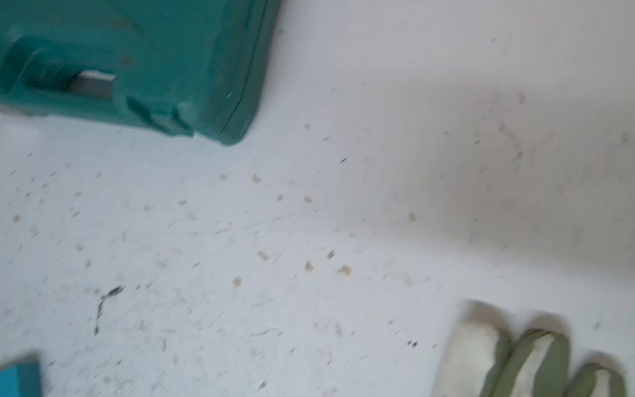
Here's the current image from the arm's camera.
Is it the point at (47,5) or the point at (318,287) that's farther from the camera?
the point at (47,5)
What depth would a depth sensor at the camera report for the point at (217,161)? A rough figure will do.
287 mm
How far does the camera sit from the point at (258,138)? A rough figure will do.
283 mm
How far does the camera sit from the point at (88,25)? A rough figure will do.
274 mm
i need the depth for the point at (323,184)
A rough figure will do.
261 mm
